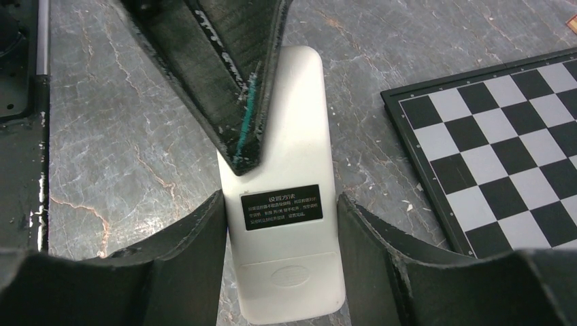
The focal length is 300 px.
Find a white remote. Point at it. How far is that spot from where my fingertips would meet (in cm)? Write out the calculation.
Where the fingertips would meet: pixel (283, 197), depth ≈ 15.0 cm
White remote: pixel (281, 197), depth ≈ 13.9 cm
Forward = object depth − fingertip depth = 13.9 − 15.0 = -1.1 cm
Right of the fingertips ≈ -0.1 cm
Down from the fingertips ≈ -0.1 cm
Distance = √(forward² + right² + down²) = √((-1.1)² + (-0.1)² + (-0.1)²) = 1.1 cm
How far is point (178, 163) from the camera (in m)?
0.291
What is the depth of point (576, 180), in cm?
28.8
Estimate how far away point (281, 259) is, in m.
0.143
